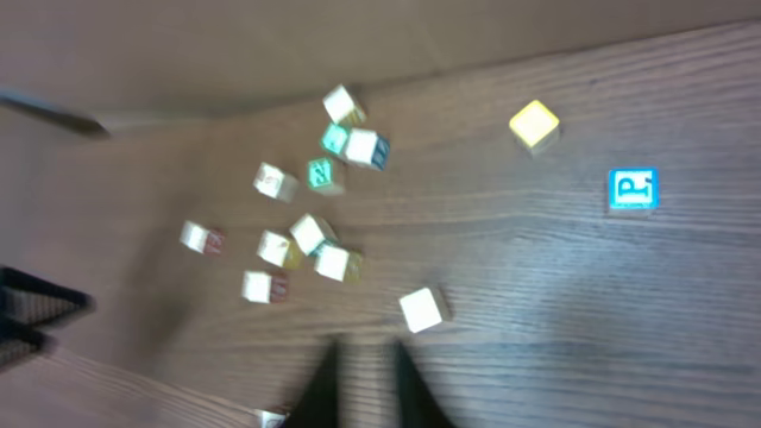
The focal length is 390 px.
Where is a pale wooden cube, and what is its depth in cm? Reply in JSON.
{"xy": [276, 183], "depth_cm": 43.9}
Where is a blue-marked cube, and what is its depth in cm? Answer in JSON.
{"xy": [633, 182], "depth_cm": 28.0}
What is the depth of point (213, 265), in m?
0.50
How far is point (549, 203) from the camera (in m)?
0.33
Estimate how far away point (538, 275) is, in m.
0.32
